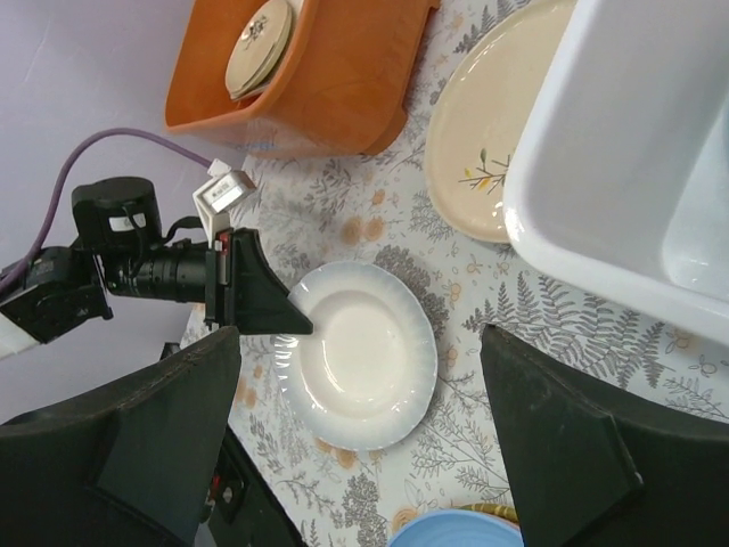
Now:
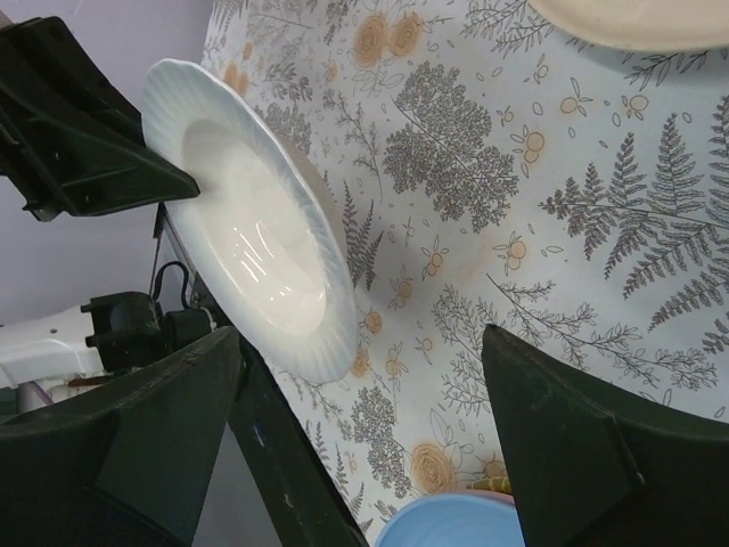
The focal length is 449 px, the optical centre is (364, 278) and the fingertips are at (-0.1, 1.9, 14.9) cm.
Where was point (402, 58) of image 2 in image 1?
[373, 242]
